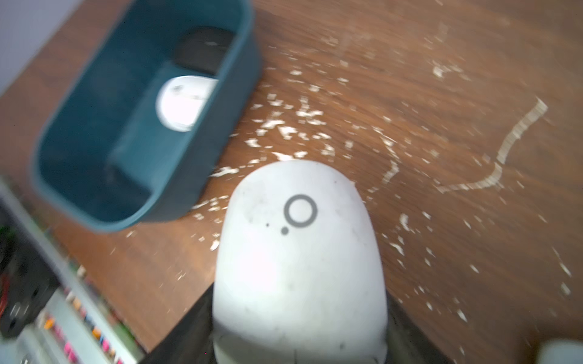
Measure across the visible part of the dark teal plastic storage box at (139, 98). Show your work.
Actual size ≈ 16.0 cm
Edge pixels: (84, 70), (225, 143)
Apparent size = √((225 − 84)² + (143 − 70)²) = 159 px
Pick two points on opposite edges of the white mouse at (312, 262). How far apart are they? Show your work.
Actual size ≈ 5.4 cm
Edge pixels: (216, 262), (380, 262)
Apparent size = 380 − 216 = 164 px
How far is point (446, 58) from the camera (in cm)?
21.3
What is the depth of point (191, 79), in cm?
21.9
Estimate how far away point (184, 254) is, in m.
0.209
